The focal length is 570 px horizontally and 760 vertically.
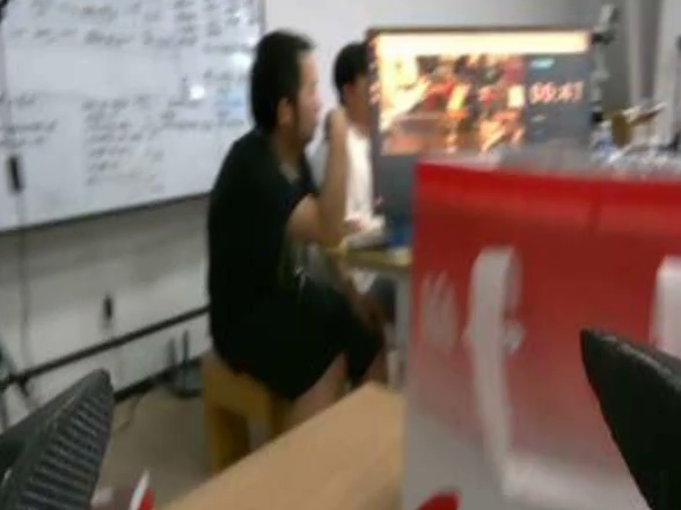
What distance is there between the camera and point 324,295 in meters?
1.92

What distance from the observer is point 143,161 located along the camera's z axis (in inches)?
99.75

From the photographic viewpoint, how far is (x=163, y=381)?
291.1 cm

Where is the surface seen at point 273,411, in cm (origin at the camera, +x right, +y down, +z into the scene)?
(-24.1, 42.5, 199.3)

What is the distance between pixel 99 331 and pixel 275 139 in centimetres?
141.5

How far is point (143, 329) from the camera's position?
2.82 meters

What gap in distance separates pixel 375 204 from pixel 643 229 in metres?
1.19

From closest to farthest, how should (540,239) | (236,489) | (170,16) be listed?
(540,239)
(236,489)
(170,16)

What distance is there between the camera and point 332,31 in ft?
11.47

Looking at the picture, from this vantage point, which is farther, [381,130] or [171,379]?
[171,379]

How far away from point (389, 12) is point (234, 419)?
252.3 centimetres

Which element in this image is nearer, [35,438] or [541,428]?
[35,438]

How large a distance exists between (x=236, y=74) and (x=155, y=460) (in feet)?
4.91

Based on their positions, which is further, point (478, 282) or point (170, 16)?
point (170, 16)

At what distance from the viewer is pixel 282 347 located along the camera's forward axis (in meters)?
1.90

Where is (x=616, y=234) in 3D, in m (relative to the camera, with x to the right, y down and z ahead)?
(0.144, -0.007, 0.307)

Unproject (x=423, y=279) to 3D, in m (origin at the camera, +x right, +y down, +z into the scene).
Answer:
(0.060, 0.014, 0.416)

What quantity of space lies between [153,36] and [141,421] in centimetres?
134.8

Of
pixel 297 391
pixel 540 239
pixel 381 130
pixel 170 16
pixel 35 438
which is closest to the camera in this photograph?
pixel 35 438

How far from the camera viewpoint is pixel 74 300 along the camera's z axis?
8.320 feet

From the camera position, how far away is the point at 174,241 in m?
2.90

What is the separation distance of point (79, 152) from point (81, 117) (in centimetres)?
10.8

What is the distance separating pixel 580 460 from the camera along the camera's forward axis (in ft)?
1.13
